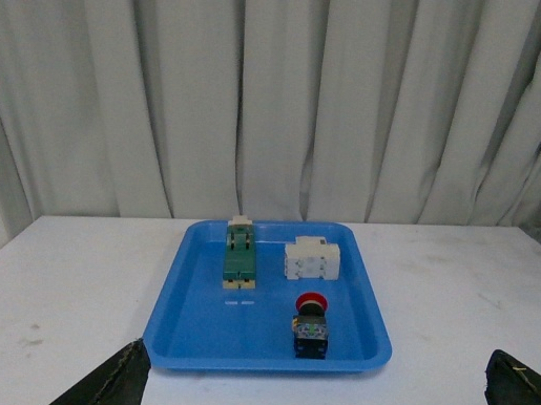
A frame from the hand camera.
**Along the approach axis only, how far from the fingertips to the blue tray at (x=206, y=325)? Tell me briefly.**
Roughly 325 mm.

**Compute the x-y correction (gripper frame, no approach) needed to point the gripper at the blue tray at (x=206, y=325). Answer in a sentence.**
Move 89 mm left and 259 mm down.

